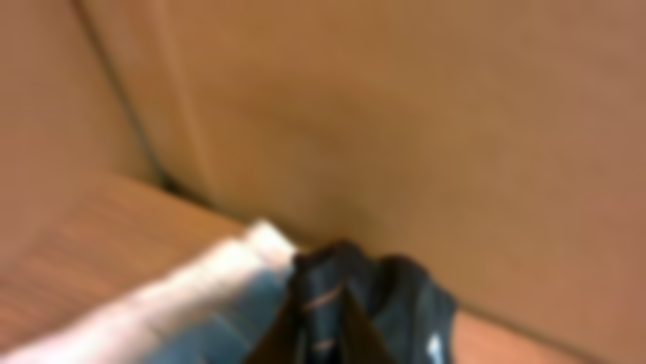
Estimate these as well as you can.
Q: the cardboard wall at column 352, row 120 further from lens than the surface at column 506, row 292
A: No.
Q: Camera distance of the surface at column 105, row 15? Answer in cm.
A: 22.7 centimeters.
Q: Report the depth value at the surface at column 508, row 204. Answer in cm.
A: 21.3 centimeters.
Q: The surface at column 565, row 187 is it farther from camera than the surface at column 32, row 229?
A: No.
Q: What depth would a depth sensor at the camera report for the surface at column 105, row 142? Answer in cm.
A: 34.1 centimeters.
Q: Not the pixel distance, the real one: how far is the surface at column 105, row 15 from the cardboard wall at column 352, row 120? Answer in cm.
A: 18.8 centimeters.
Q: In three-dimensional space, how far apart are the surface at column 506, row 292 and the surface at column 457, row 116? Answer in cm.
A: 19.8 centimeters.
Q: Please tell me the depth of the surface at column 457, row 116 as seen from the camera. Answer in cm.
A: 17.9 centimeters.
